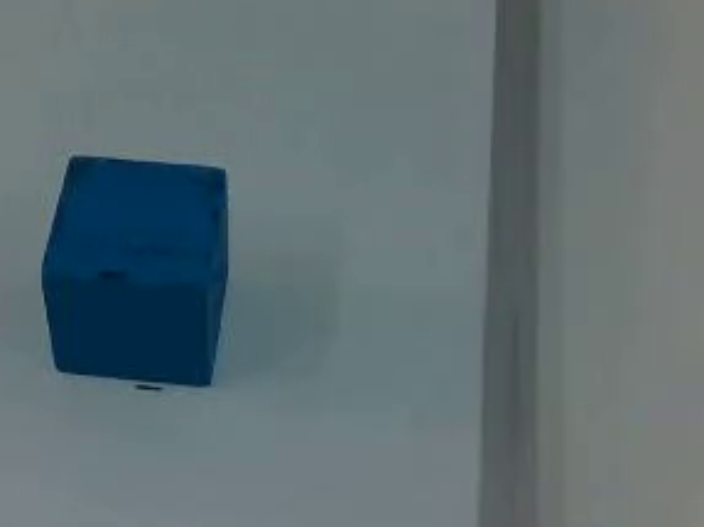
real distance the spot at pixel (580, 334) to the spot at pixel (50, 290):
0.171 metres.
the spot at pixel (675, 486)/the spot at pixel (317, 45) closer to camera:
The spot at pixel (675, 486).
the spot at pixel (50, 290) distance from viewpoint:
0.431 metres.
